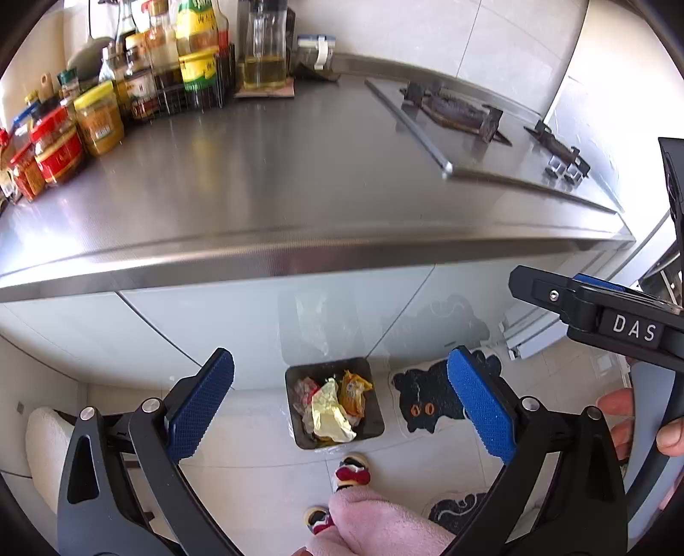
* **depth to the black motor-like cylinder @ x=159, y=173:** Not visible
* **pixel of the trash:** x=331, y=408
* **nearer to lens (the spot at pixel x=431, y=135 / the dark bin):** The spot at pixel x=431, y=135
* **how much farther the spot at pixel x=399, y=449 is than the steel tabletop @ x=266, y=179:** 55.8 cm
